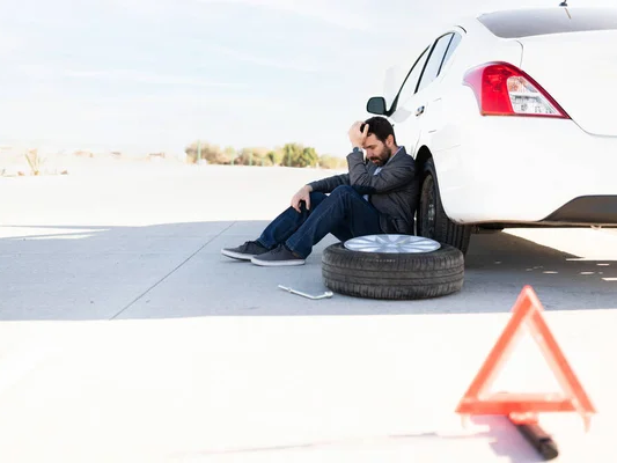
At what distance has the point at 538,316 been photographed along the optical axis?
2.30 meters

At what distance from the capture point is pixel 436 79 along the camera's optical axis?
223 inches

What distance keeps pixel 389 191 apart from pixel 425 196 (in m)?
0.28

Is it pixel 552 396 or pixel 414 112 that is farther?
pixel 414 112

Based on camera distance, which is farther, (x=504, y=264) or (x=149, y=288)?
(x=504, y=264)

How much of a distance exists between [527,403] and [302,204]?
3755 millimetres

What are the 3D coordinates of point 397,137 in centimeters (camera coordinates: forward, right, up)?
(697, 83, 87)

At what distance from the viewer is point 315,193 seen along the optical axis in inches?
241

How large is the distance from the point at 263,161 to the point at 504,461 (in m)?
56.7

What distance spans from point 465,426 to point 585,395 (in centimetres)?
40

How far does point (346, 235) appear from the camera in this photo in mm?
6001

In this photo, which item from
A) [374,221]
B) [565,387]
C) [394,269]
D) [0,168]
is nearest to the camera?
[565,387]

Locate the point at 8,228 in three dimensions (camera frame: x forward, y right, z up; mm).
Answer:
(9105, -3607, 35)

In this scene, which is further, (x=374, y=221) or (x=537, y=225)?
(x=374, y=221)

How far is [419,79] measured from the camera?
664 centimetres

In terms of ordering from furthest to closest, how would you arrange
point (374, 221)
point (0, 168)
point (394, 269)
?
point (0, 168) > point (374, 221) > point (394, 269)

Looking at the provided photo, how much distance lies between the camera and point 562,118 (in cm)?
434

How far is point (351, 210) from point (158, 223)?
4602mm

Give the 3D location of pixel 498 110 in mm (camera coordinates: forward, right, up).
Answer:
(4452, 1126, 717)

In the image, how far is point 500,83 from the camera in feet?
14.7

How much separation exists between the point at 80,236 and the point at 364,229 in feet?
12.6

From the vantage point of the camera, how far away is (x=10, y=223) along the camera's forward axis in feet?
31.8

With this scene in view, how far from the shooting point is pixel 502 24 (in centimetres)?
490
